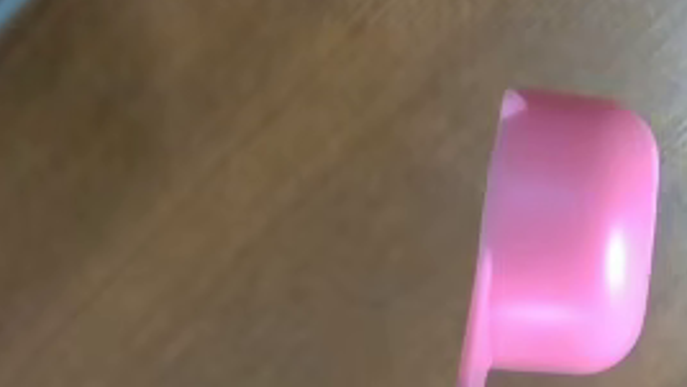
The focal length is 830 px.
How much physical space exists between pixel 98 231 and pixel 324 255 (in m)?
0.075

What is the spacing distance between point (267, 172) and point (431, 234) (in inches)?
2.36

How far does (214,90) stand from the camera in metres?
0.285

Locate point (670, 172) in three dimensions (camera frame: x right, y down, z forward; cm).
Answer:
(11.6, -0.7, 28.2)

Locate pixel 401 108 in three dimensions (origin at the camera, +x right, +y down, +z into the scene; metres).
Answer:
(0.020, -0.029, 0.283)

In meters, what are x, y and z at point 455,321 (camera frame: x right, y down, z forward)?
(0.041, 0.046, 0.297)

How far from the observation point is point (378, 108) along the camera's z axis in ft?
0.930

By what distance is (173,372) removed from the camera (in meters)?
0.305

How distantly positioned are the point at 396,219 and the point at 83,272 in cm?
10.7

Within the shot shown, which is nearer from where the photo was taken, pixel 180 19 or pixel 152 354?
pixel 180 19

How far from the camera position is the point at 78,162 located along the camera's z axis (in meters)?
0.292

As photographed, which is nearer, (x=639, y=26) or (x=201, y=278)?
(x=639, y=26)

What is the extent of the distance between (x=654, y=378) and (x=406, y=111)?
0.136 metres

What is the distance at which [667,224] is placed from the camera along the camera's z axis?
11.27 inches

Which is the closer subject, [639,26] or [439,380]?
[639,26]

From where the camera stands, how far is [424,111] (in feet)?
0.929

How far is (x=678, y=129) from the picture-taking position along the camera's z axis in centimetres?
28.0

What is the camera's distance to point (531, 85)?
0.917 ft

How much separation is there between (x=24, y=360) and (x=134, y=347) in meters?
0.037

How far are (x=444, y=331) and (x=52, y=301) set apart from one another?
13.4 cm

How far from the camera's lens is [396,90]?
28.2 centimetres
